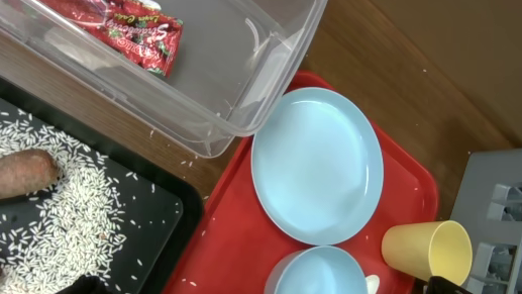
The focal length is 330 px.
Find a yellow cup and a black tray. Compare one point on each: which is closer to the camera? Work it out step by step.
Yellow cup: pixel (426, 251), depth ≈ 35.7 cm
Black tray: pixel (155, 243), depth ≈ 31.5 cm
Comparison: 31.5 < 35.7
Closer: black tray
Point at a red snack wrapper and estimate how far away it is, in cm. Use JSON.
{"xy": [126, 24], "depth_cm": 29.2}
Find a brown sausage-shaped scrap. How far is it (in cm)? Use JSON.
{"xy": [22, 172], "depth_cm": 24.7}
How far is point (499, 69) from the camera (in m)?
0.481
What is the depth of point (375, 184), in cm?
42.0
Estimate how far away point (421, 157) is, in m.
0.487
